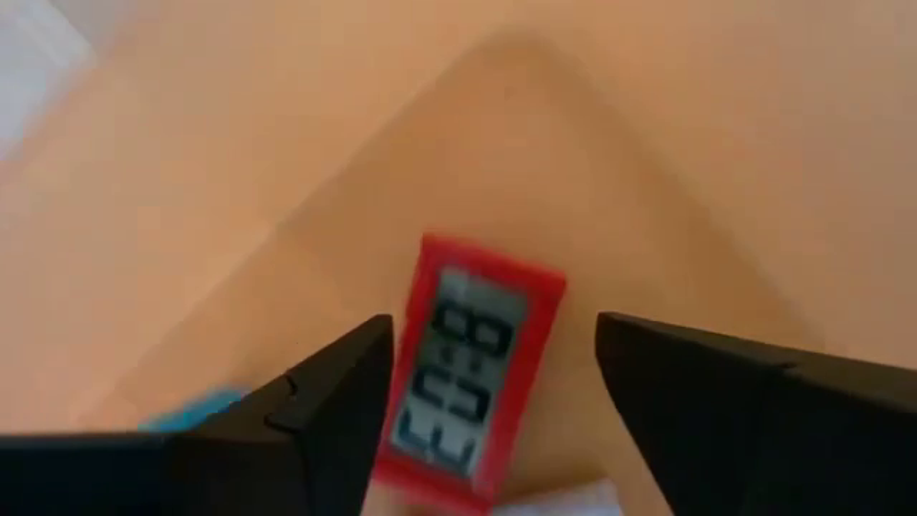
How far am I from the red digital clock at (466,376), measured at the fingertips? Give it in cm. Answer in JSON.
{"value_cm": 1.4}
